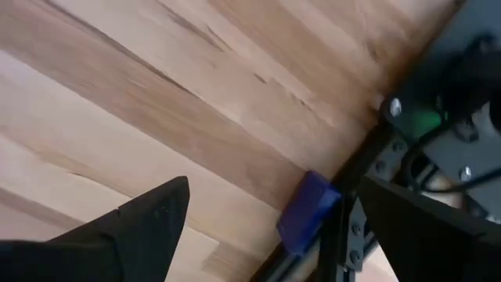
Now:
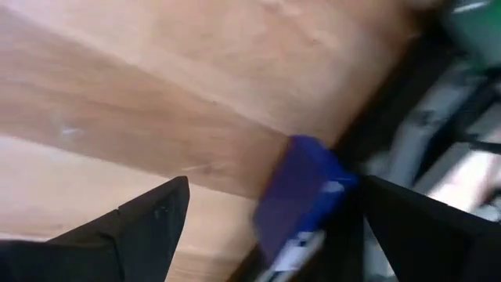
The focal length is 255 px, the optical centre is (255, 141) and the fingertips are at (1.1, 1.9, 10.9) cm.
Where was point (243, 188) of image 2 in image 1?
[275, 201]
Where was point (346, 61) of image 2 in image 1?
[338, 133]
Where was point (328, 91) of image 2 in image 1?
[328, 147]
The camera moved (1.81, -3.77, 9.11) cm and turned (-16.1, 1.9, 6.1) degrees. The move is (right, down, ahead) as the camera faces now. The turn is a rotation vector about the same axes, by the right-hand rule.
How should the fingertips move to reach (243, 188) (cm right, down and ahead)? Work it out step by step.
Match in image 1: (275, 201)
Lens distortion: small
Without the rotation = (275, 201) rotated by (16.1, -1.9, -6.1) degrees = (268, 126)
Parallax in y = 126 − 188 = -62 px
Pixels from centre = 126 − 141 = -15 px
Depth = (focal length × move down − pixels from centre × move ahead) / parallax = (255 × (-3.77) − (-15) × 9.11) / (-62) = (-961.35 − (-136.65)) / (-62) = -824.7 / (-62) = 13.3 cm
Right of the camera = (x − centre x) × depth / focal length = (243 − 255) × 13.3 / 255 = -0.6 cm
Down from the camera = (y − centre y) × depth / focal length = (188 − 141) × 13.3 / 255 = 2.5 cm
From the fingertips = (right, down, depth) − fingertips = (-0.6, 2.5, 13.3) − (1.1, 1.9, 10.9) = (-1.7, 0.6, 2.4) cm
Between the fingers? no
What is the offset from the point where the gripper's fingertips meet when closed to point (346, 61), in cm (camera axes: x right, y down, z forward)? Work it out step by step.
Match in image 1: (338, 133)
Lens distortion: small
Without the rotation = (338, 133) rotated by (16.1, -1.9, -6.1) degrees = (328, 50)
Parallax in x = 328 − 346 = -18 px
Pixels from centre = 328 − 255 = 73 px
Depth = (focal length × move right − pixels from centre × move ahead) / parallax = (255 × 1.81 − 73 × 9.11) / (-18) = (461.55 − 665.03) / (-18) = -203.48 / (-18) = 11.3 cm
Right of the camera = (x − centre x) × depth / focal length = (346 − 255) × 11.3 / 255 = 4.0 cm
Down from the camera = (y − centre y) × depth / focal length = (61 − 141) × 11.3 / 255 = -3.5 cm
From the fingertips = (right, down, depth) − fingertips = (4.0, -3.5, 11.3) − (1.1, 1.9, 10.9) = (2.9, -5.4, 0.4) cm
Between the fingers? no
